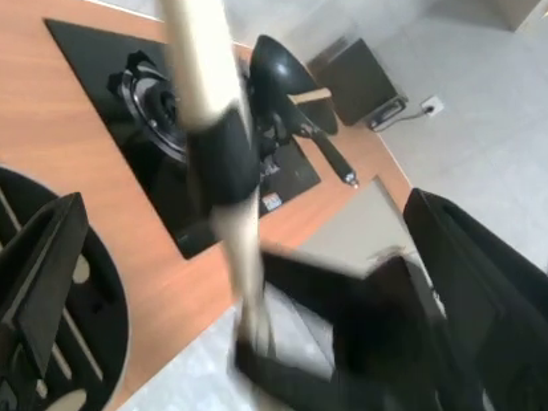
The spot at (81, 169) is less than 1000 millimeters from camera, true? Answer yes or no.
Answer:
yes
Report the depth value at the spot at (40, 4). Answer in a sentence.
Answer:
Measured from the camera, the spot at (40, 4) is 590 millimeters away.
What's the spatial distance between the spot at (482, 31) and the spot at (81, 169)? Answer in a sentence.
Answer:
Between the spot at (482, 31) and the spot at (81, 169), the distance is 1653 millimeters.
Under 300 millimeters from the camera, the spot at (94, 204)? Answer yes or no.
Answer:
no
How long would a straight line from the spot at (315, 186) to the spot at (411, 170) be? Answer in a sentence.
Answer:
The distance from the spot at (315, 186) to the spot at (411, 170) is 908 millimeters.
